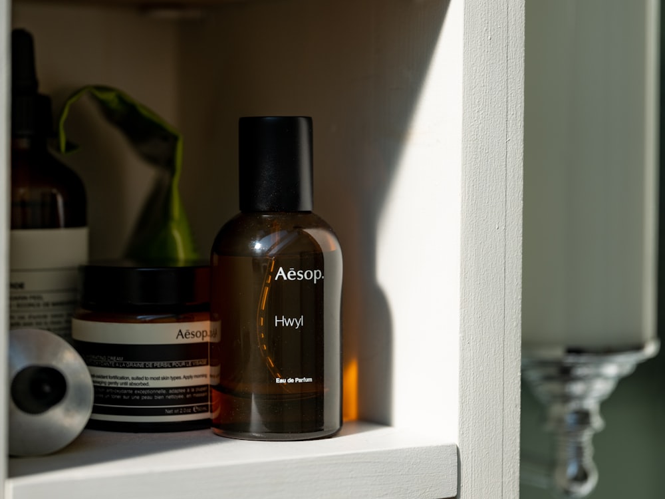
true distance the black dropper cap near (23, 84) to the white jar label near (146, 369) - 136 mm
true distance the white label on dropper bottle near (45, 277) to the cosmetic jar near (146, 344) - 65 mm
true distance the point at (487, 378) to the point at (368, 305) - 67 mm
